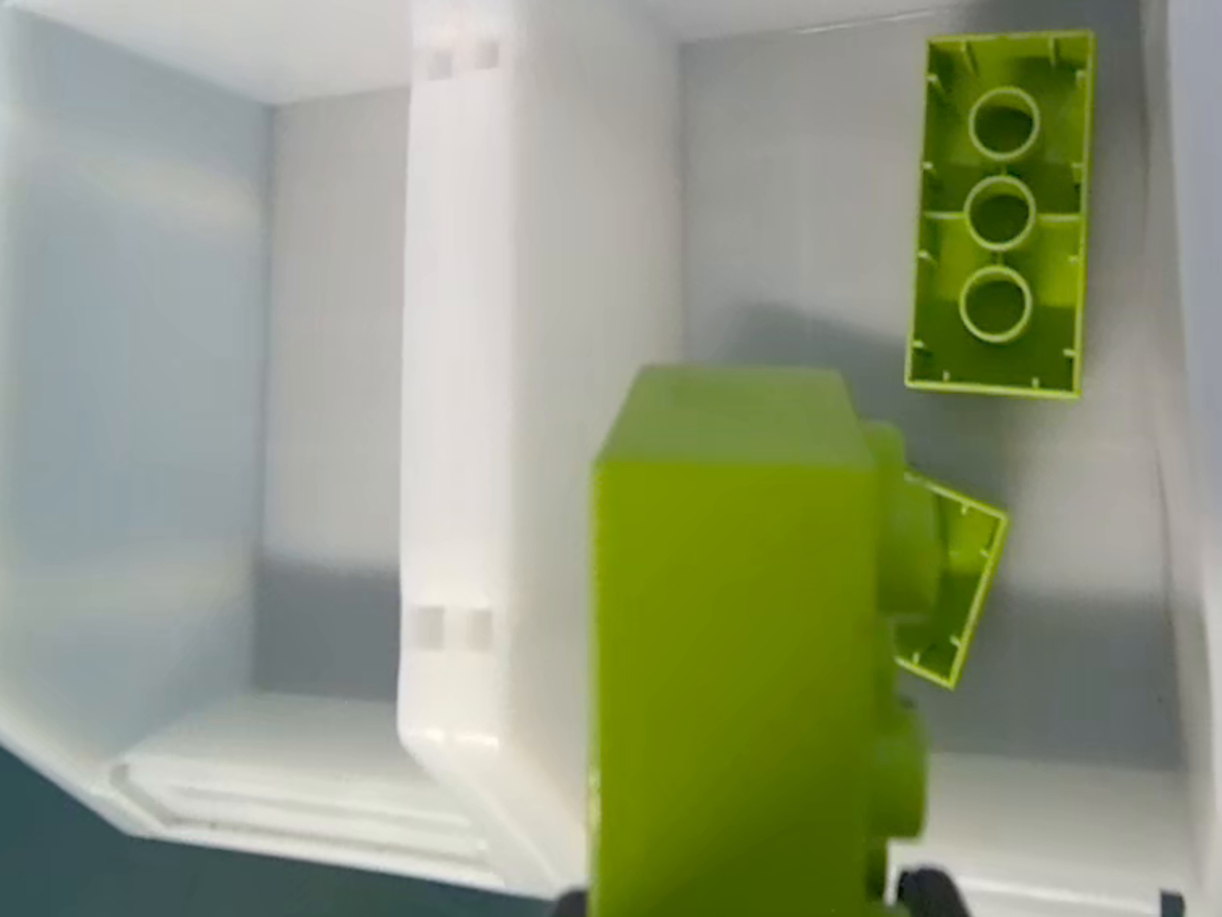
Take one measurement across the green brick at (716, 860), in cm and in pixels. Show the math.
True span ≈ 2.0 cm
Opposite edges: (590, 857), (883, 865)
Apparent span = √((883 - 590)² + (865 - 857)²) = 293 px
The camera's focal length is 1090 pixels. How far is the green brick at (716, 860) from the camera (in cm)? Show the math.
Distance from the camera = focal length × true span / apparent span = 1090 × 2.0 / 293 = 7.4 cm
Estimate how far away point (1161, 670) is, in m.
0.205
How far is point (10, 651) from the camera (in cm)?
22.0
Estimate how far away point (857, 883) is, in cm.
7.3
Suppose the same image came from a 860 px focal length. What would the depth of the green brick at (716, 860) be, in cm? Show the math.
Distance from the camera = focal length × true span / apparent span = 860 × 2.0 / 293 = 5.9 cm
